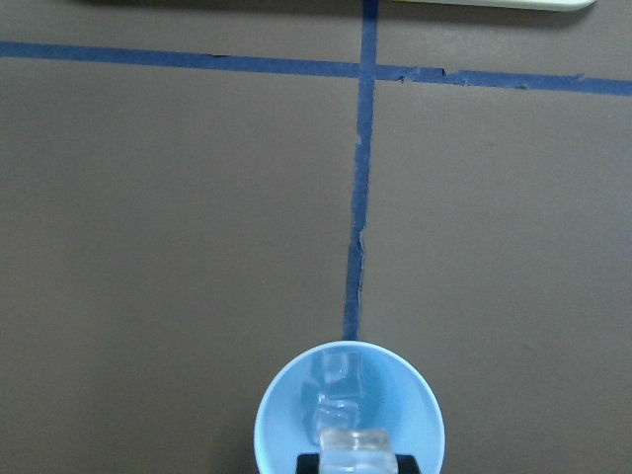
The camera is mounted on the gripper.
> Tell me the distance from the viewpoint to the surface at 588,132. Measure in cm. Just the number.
28.5
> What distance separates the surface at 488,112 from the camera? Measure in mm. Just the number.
286
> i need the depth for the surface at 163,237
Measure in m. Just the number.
0.278
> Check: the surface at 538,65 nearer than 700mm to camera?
Yes.
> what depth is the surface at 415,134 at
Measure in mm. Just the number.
285
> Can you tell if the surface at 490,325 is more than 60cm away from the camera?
No.
